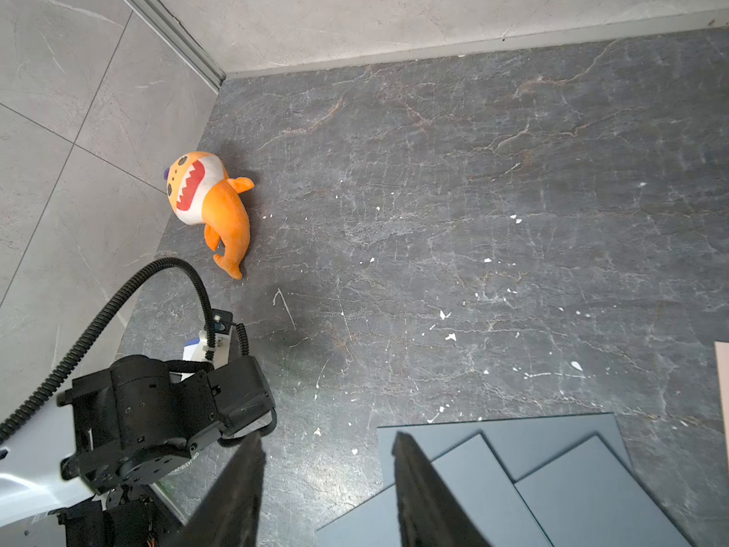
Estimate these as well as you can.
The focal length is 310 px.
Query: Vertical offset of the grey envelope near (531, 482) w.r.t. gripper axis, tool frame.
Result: Move 203 millimeters down.
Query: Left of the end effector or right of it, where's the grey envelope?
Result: Should be right.
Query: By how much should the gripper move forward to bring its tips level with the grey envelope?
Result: 113 millimeters along the approach axis.
